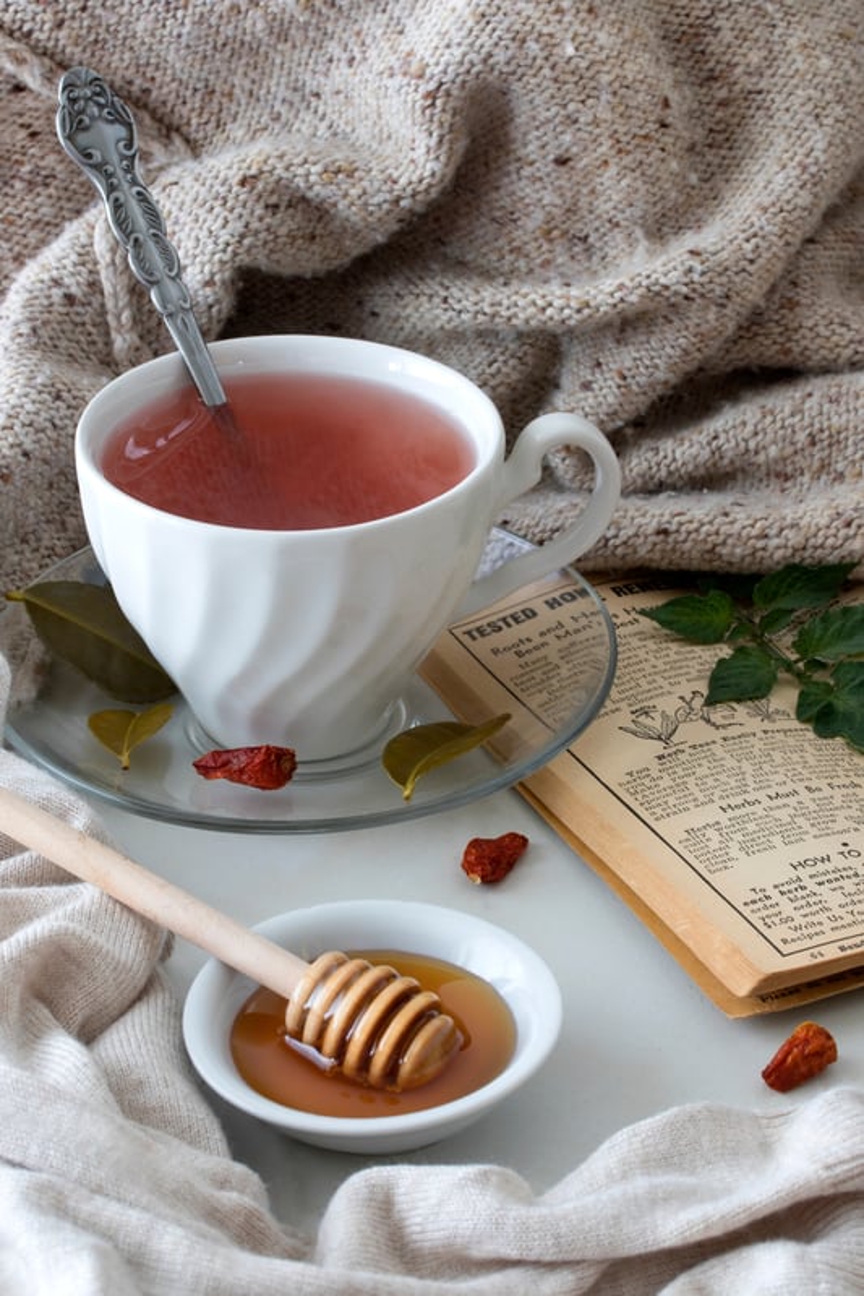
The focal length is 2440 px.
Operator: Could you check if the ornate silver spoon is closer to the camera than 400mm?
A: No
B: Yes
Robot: A
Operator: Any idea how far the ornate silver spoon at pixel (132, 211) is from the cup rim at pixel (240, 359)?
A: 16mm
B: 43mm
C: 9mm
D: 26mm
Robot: B
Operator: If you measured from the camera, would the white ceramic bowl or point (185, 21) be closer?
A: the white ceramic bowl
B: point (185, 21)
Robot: A
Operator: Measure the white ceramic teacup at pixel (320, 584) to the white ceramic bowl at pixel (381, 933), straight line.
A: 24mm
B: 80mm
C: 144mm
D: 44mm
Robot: B
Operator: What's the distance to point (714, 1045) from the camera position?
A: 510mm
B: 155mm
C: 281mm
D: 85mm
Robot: A
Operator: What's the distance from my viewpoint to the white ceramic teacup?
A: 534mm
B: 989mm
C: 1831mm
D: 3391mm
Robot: A
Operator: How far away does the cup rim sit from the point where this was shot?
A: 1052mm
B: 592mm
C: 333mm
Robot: B
